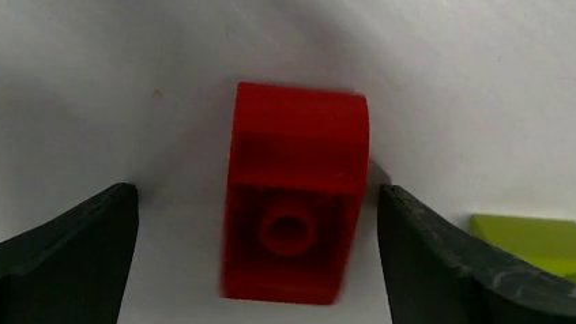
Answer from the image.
Query: How big is the sideways gap from the hand to the yellow-green lego, and which way in cm? Return JSON. Positive means right.
Result: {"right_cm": 8.3}
